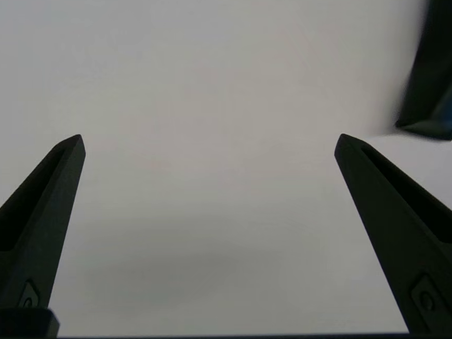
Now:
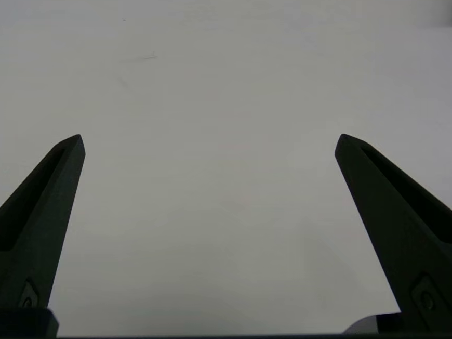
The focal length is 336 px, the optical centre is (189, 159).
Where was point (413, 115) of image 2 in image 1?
[339, 226]
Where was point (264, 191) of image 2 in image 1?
[201, 304]
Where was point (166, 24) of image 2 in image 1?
[110, 144]
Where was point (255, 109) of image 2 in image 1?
[194, 228]
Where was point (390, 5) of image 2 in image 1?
[328, 114]
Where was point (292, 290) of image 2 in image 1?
out of view
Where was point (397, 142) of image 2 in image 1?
[322, 253]
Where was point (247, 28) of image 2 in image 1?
[189, 145]
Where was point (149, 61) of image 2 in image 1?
[95, 183]
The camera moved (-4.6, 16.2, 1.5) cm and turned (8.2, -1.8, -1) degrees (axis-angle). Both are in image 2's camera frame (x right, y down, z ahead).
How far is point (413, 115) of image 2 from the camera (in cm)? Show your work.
In image 1: (339, 226)
Lens distortion: small
Without the rotation = (339, 226) rotated by (-8.2, 1.8, 1) degrees = (357, 282)
Parallax in y = 282 - 115 = 167 px
Pixels from centre = 282 - 159 = 123 px
Depth = (focal length * move down - pixels from centre * move ahead) / parallax = (336 * 16.2 - 123 * 1.5) / 167 = (5443.2 - 184.5) / 167 = 5258.7 / 167 = 31.5 cm
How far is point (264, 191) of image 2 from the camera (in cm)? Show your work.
In image 1: (201, 304)
Lens distortion: small
Without the rotation = (201, 304) rotated by (-8.2, 1.8, 1) degrees = (210, 366)
Parallax in y = 366 - 191 = 175 px
Pixels from centre = 366 - 159 = 207 px
Depth = (focal length * move down - pixels from centre * move ahead) / parallax = (336 * 16.2 - 207 * 1.5) / 175 = (5443.2 - 310.5) / 175 = 5132.7 / 175 = 29.3 cm
